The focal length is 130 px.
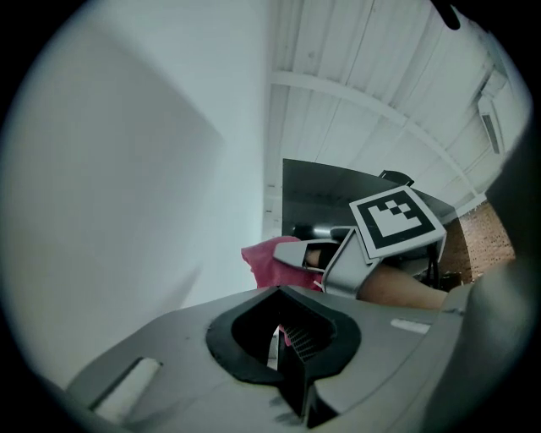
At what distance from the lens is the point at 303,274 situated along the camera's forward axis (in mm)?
145

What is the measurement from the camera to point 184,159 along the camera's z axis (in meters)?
0.129

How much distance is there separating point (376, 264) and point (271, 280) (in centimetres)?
12.6

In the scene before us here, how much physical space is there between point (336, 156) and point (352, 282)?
1.958 meters

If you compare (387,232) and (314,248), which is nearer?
(387,232)

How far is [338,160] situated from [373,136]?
572 millimetres

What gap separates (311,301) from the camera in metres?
0.076

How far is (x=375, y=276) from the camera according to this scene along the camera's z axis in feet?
0.259

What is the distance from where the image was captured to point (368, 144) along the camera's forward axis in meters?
1.317

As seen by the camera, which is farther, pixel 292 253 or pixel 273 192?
pixel 273 192

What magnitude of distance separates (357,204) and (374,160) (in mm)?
2162

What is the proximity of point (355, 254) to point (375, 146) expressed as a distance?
205.6 centimetres

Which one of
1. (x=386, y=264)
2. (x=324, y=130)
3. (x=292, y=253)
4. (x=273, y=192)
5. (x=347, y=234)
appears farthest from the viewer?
(x=273, y=192)

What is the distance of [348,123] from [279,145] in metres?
0.889

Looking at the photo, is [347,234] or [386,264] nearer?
[386,264]

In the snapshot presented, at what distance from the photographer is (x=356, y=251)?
0.091 m

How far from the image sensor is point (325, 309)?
65 millimetres

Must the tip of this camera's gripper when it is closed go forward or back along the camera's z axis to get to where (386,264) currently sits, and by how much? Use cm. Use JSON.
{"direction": "back", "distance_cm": 3.2}

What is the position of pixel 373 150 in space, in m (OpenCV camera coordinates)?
(1.372, -0.934, 1.377)

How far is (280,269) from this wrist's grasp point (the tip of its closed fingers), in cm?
5.6

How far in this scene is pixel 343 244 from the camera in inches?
3.96

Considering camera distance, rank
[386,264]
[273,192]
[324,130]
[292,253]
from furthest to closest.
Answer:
[273,192] > [324,130] > [292,253] > [386,264]

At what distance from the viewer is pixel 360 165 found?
165.7 cm

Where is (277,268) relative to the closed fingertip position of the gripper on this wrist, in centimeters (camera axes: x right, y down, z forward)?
(-0.2, 1.5, 5.5)

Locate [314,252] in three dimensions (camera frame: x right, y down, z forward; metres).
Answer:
(0.046, 0.039, 0.138)

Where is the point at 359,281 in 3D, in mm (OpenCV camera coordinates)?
(62, 46, 77)
